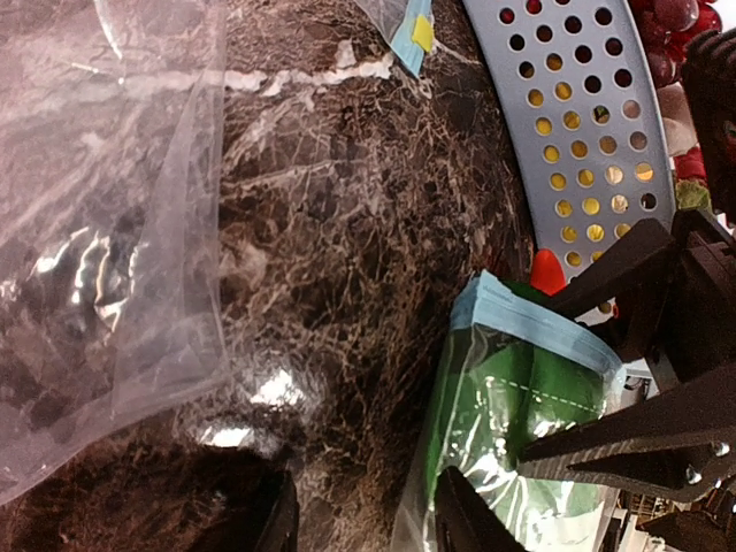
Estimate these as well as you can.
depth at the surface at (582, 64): 140 millimeters
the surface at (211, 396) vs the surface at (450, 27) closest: The surface at (211, 396)
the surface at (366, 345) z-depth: 120 millimeters
